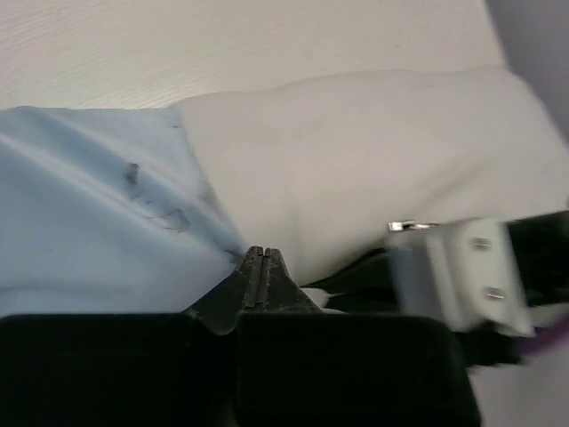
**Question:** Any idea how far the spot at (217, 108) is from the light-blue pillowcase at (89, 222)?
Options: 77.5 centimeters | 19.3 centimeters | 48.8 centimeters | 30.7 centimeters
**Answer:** 19.3 centimeters

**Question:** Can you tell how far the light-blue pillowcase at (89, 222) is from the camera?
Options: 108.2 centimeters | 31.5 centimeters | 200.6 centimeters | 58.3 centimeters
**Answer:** 31.5 centimeters

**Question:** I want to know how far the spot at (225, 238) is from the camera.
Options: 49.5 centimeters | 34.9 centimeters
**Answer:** 34.9 centimeters

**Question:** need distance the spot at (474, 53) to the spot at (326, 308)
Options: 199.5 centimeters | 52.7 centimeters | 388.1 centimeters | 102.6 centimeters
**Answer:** 52.7 centimeters

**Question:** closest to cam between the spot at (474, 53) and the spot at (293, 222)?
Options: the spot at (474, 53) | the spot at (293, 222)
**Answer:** the spot at (293, 222)

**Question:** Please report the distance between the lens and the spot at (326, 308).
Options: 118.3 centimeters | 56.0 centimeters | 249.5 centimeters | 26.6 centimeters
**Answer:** 26.6 centimeters

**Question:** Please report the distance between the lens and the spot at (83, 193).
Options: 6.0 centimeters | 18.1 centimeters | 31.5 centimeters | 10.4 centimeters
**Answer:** 31.5 centimeters

